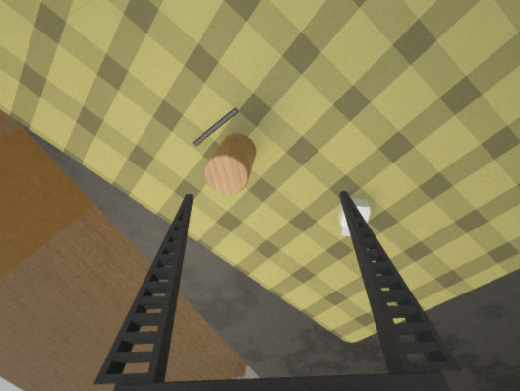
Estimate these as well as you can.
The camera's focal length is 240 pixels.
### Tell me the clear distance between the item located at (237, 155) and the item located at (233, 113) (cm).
1.0

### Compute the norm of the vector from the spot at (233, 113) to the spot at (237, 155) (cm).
4.8

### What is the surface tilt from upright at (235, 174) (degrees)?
90

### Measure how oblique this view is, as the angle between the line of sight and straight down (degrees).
33

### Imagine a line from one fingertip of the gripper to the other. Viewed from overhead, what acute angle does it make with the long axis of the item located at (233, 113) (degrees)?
38

